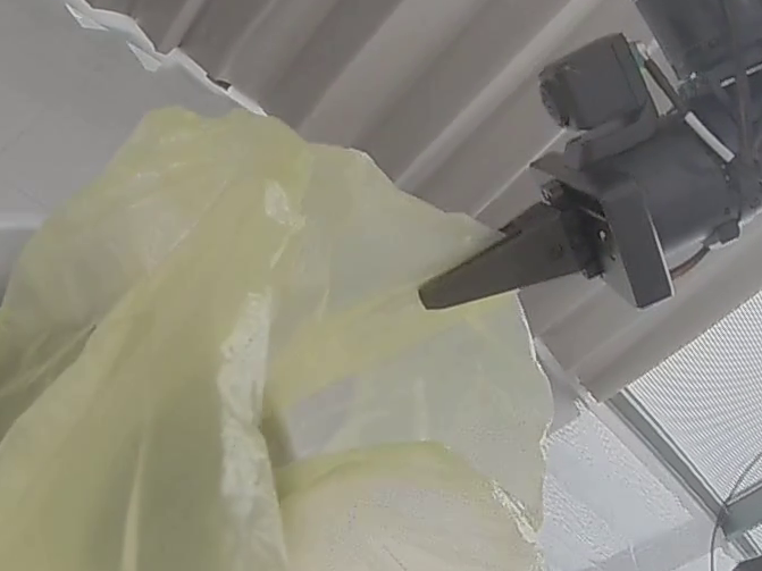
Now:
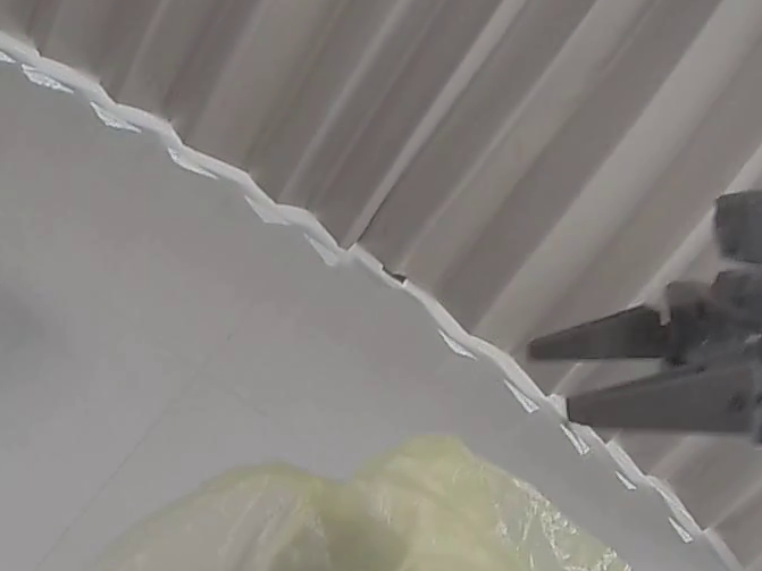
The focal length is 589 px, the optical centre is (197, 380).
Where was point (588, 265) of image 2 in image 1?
[414, 73]
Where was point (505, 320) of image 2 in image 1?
[333, 122]
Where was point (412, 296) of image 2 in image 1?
[231, 99]
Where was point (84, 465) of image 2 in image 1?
out of view
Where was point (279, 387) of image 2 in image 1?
[71, 183]
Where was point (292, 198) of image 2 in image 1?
[110, 2]
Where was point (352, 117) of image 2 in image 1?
out of view
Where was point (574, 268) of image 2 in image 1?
[399, 76]
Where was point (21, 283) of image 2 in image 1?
out of view
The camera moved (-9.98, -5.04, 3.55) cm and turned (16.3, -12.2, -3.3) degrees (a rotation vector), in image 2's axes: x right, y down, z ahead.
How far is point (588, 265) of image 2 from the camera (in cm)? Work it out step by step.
Same point in image 1: (414, 73)
Lens distortion: too large to triangulate
Estimated depth ~ 113.7 cm
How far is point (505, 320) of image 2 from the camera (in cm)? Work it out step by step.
Same point in image 1: (333, 122)
Lens distortion: too large to triangulate
Estimated depth ~ 125.0 cm
